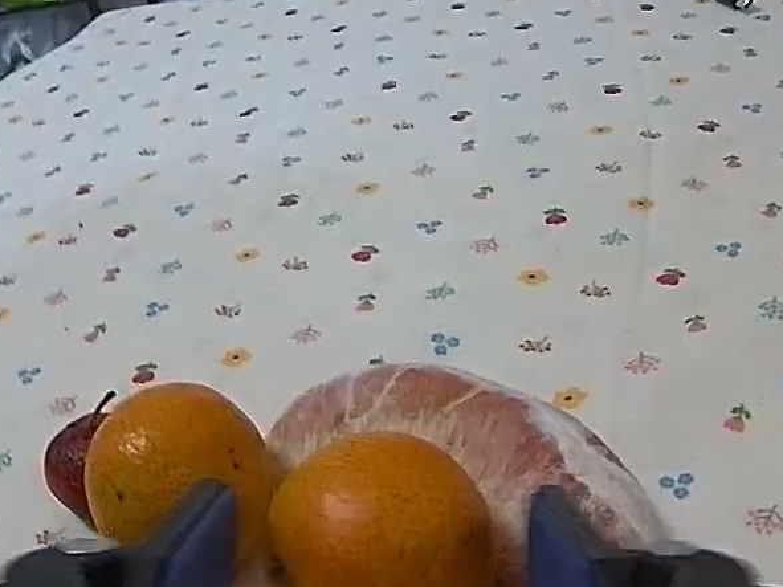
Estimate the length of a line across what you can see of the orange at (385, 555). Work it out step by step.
Real span ≈ 3.6 cm
Edges: (270, 555), (490, 555)
Span in the image = 490 − 270 = 220 px
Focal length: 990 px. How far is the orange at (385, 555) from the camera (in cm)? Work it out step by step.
Distance from the camera = focal length × real span ÷ span in the image = 990 × 3.6 ÷ 220 = 16.2 cm
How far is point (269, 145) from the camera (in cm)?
36.2
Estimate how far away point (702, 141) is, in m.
0.31
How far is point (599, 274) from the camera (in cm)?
26.0
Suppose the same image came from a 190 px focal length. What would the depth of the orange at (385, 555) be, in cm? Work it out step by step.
Distance from the camera = focal length × real span ÷ span in the image = 190 × 3.6 ÷ 220 = 3.1 cm
